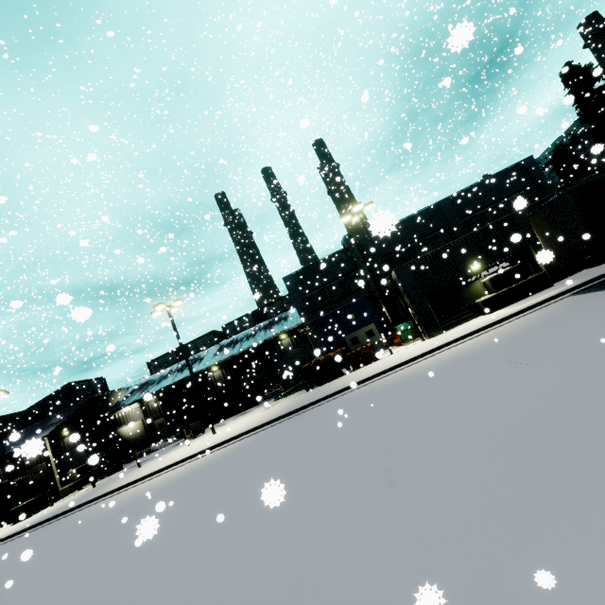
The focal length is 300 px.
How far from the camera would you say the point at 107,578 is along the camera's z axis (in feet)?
21.2

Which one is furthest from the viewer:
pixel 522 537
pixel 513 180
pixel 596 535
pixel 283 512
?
pixel 513 180

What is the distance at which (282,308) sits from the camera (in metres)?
40.1

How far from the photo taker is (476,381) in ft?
26.7

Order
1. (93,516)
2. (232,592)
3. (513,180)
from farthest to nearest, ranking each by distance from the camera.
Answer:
(513,180), (93,516), (232,592)

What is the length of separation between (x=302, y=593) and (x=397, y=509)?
1598 millimetres

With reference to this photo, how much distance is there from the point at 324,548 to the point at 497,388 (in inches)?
207

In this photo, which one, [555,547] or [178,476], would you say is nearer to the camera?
[555,547]

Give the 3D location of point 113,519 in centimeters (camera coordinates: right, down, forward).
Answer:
(-702, 808, 1127)

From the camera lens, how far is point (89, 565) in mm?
7684

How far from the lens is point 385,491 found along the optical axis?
16.1ft

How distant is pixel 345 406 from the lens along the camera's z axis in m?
12.4

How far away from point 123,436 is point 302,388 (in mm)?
23417

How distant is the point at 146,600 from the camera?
491 cm

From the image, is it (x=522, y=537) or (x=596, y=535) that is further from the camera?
(x=522, y=537)

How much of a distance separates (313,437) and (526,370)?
20.9ft

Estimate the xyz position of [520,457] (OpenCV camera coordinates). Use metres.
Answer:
(3.04, 2.15, 4.21)

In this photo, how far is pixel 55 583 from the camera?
7.51 metres

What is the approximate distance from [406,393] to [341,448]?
349 centimetres

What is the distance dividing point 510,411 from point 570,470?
2193 mm

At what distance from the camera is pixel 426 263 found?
19.8 metres

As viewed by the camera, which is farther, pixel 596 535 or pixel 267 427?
pixel 267 427

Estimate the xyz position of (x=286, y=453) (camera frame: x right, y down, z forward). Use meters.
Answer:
(-0.49, 4.76, 9.55)
